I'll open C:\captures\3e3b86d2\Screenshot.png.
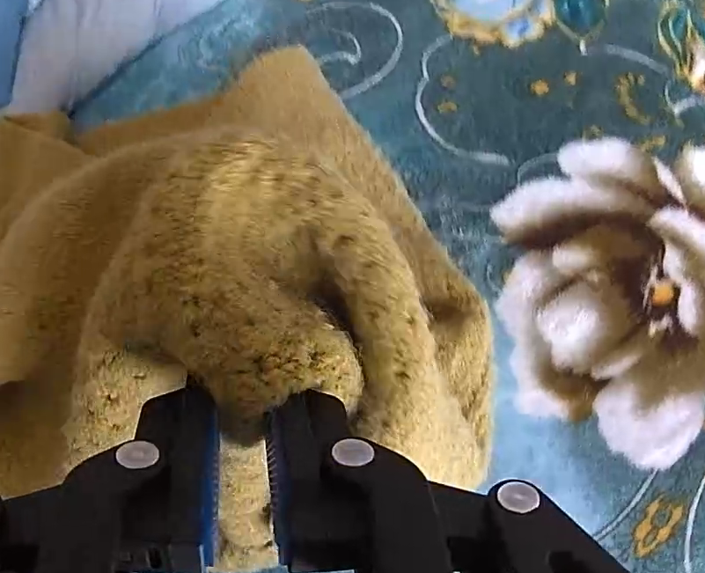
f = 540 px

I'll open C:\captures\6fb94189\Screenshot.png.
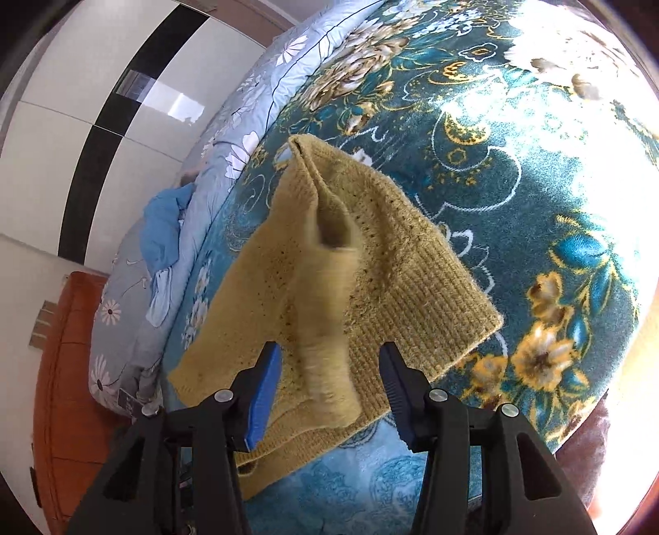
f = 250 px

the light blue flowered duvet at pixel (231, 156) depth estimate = 20 inches
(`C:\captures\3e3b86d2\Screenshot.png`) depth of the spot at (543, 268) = 10 inches
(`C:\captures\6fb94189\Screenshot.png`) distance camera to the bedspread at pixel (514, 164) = 5 inches
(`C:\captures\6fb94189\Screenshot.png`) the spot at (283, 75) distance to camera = 16 inches
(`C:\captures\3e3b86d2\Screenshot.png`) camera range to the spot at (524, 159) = 11 inches
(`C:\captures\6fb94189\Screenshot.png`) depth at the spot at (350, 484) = 7 inches
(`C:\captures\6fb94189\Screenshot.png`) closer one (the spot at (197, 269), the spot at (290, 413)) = the spot at (290, 413)
